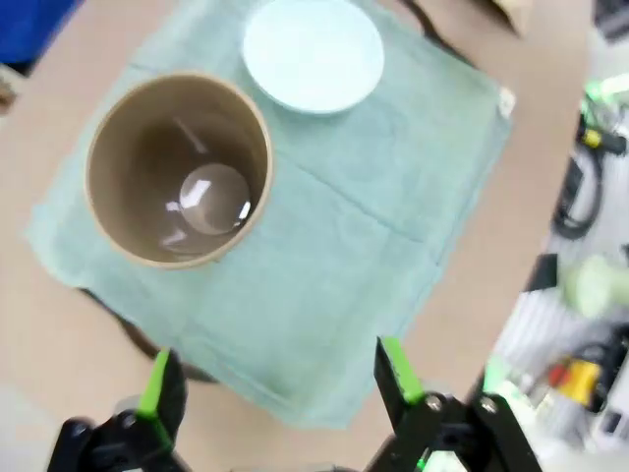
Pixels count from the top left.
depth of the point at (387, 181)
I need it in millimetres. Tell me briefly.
Depth: 318mm.

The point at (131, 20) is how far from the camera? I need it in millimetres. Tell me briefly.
284mm.

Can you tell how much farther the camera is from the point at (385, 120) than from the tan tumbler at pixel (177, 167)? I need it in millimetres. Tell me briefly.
Roughly 62mm.

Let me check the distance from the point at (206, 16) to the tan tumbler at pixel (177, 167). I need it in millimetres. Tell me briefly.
About 154mm, straight-line.

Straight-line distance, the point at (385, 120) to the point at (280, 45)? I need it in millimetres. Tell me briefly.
About 123mm apart.

